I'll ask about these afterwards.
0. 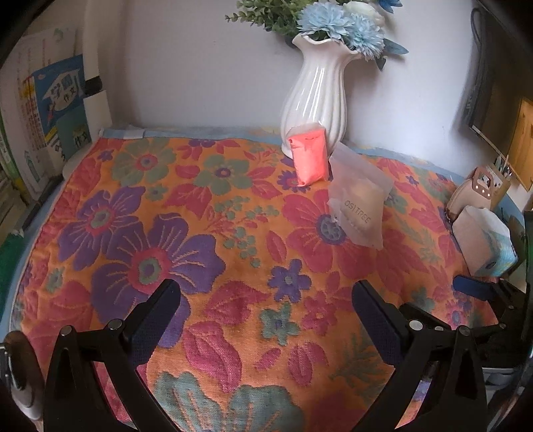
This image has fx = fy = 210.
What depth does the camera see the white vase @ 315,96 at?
0.200 m.
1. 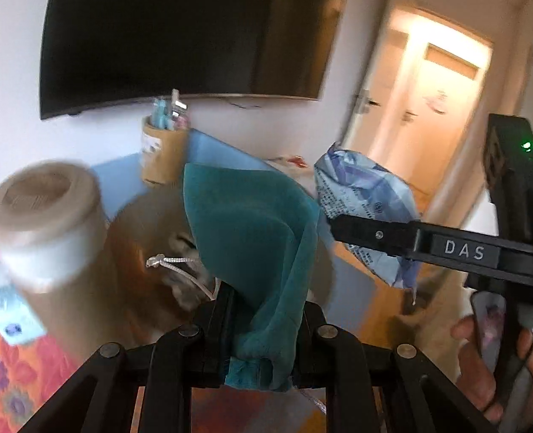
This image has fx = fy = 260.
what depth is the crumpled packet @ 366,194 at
0.151 m.
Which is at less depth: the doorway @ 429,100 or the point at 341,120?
The point at 341,120.
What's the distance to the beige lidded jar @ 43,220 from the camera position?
0.079 m.
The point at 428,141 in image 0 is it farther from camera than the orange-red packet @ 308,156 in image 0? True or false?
True.
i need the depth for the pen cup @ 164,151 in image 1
0.431 m.
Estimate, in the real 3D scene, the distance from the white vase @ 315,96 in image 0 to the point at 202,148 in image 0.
0.162 m.
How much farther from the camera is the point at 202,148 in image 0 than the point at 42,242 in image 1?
0.182 m.
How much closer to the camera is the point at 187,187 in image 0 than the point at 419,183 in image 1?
3.208 m.
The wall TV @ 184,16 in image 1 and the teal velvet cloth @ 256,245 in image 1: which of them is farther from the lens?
The wall TV.
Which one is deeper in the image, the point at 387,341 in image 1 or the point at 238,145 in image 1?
The point at 387,341 in image 1.
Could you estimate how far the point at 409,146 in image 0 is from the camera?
0.370 m.
